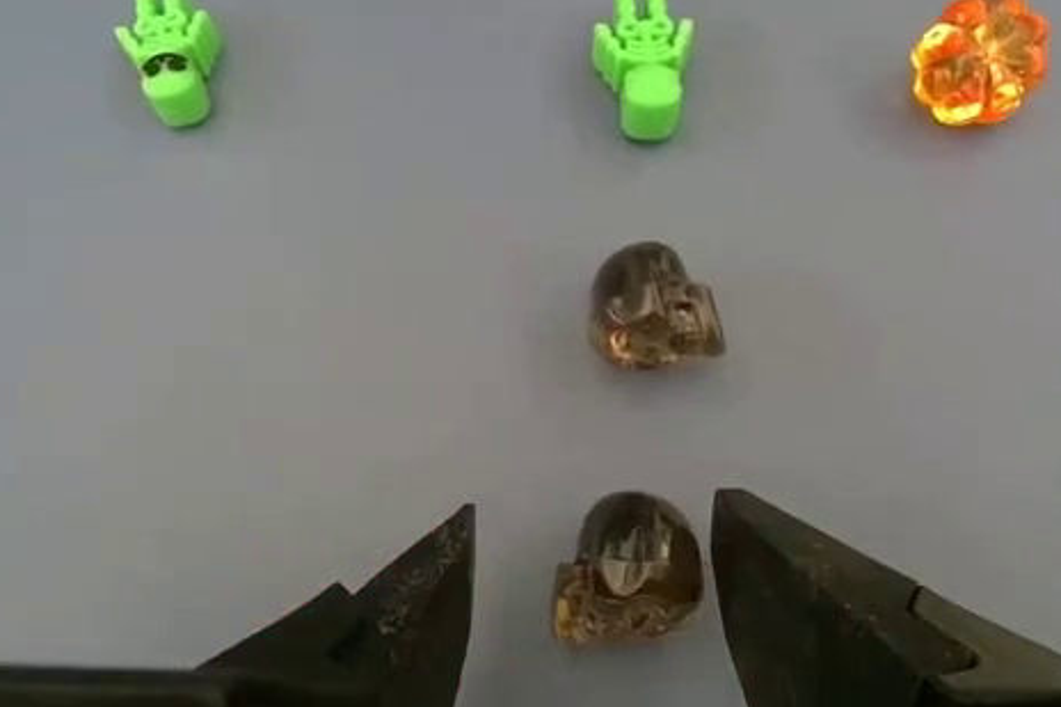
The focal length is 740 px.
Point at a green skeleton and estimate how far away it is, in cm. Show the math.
Pixel: (170, 44)
Edge pixels: (140, 69), (216, 32)
Apparent size = sqrt((216 - 140)**2 + (69 - 32)**2) = 85 px
Physical size ~ 1.9 cm
Depth = focal length * physical size / apparent size = 740 * 1.9 / 85 = 16.5 cm
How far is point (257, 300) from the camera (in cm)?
14.1
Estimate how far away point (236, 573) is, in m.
0.12
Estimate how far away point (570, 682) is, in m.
0.11
